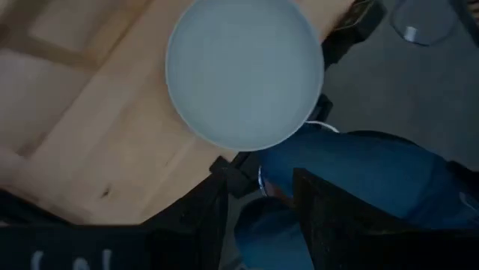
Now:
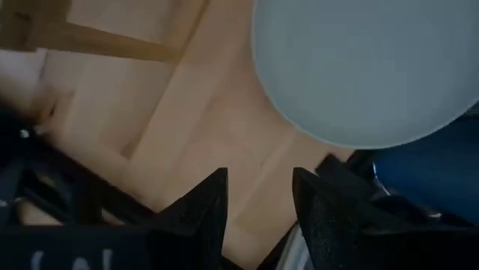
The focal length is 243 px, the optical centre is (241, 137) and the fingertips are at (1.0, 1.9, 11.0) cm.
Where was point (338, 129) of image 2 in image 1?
[227, 137]
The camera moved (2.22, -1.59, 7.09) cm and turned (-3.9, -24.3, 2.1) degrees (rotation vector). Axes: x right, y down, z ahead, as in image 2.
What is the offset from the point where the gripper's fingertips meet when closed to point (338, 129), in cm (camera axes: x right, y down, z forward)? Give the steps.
In image 1: (227, 137)
Lens distortion: small
Without the rotation = (227, 137) rotated by (3.9, 24.3, -2.1) degrees = (334, 118)
Shift in y = 118 − 129 = -11 px
Pixels from centre = 118 − 137 = -19 px
Depth = (focal length × move down − pixels from centre × move ahead) ÷ shift = (243 × (-1.59) − (-19) × 7.09) ÷ (-11) = (-386.37 − (-134.71)) ÷ (-11) = -251.66 ÷ (-11) = 22.9 cm
Right of the camera = (x − centre x) × depth ÷ focal length = (338 − 241) × 22.9 ÷ 243 = 9.1 cm
Down from the camera = (y − centre y) × depth ÷ focal length = (129 − 137) × 22.9 ÷ 243 = -0.8 cm
From the fingertips = (right, down, depth) − fingertips = (9.1, -0.8, 22.9) − (1.0, 1.9, 11.0) = (8.1, -2.7, 11.9) cm
Between the fingers? no
